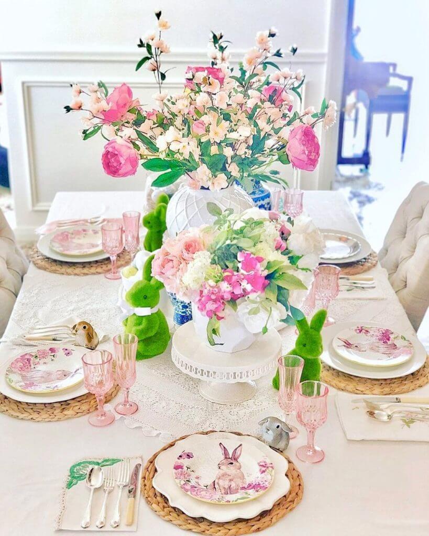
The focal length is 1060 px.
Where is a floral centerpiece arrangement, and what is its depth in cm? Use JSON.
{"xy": [206, 118], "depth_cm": 259.1}
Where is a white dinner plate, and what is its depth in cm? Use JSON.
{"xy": [212, 509], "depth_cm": 220.8}
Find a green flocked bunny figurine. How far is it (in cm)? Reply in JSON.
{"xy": [150, 322], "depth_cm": 271.8}
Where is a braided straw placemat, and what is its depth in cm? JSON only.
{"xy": [76, 266], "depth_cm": 333.9}
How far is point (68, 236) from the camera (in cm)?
353.1
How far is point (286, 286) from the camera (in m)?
2.406
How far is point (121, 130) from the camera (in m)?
2.690
